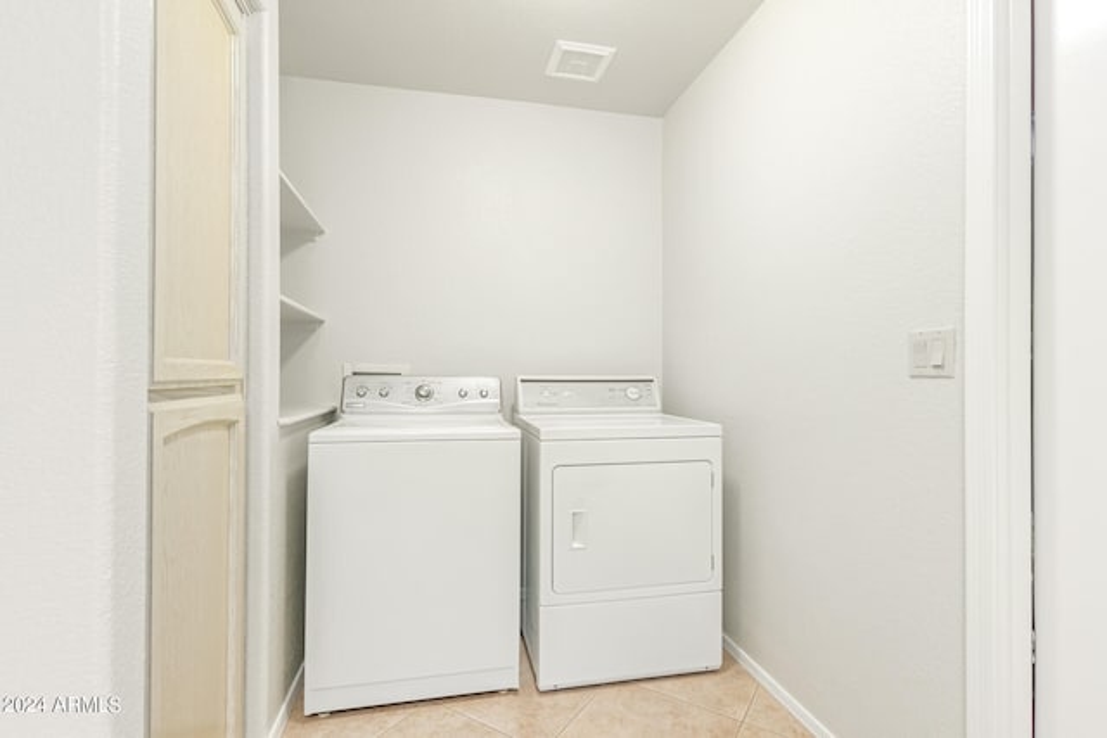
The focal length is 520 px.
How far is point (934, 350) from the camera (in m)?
1.175
